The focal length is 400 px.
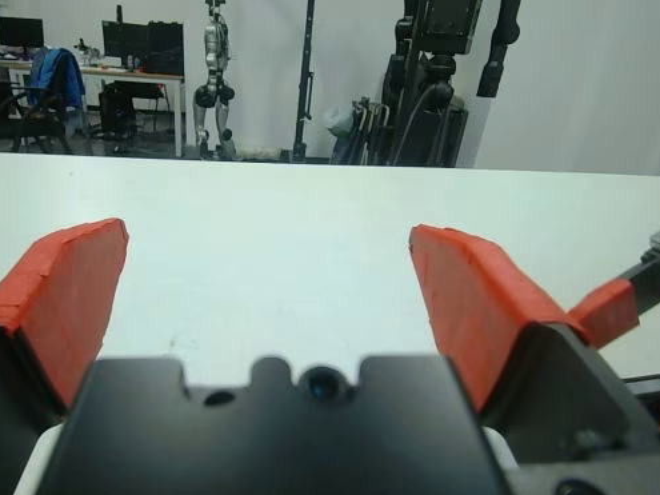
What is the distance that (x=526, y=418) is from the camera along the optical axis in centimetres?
8.2

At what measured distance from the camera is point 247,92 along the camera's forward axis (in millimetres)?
2885

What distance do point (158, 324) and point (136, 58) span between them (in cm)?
366.2

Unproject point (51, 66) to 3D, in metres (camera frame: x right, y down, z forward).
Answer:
(-1.720, -1.131, 2.328)

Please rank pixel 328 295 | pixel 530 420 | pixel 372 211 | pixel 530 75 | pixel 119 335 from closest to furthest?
pixel 530 420 < pixel 119 335 < pixel 328 295 < pixel 372 211 < pixel 530 75

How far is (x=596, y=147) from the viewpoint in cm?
263.8

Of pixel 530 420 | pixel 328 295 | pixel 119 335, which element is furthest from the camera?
pixel 328 295

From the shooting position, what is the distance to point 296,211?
1.742ft

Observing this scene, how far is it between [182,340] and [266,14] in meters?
2.950

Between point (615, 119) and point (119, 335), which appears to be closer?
point (119, 335)

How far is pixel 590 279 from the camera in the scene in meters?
0.409

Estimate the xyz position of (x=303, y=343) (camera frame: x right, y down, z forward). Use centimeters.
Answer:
(-1.7, 6.2, 25.6)

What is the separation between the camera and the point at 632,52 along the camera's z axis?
244.6 cm

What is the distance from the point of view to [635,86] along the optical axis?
2.513 meters

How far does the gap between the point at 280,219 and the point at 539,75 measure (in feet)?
8.281

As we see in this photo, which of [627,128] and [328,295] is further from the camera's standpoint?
[627,128]

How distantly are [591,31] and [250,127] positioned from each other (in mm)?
2080

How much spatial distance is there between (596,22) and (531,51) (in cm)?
34.2

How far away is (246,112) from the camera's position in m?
2.935

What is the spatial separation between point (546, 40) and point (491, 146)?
59.2 cm

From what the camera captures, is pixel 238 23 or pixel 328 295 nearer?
pixel 328 295

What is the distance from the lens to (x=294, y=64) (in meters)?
2.833

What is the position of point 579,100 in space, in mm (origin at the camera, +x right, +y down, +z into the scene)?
(1406, -830, 2544)
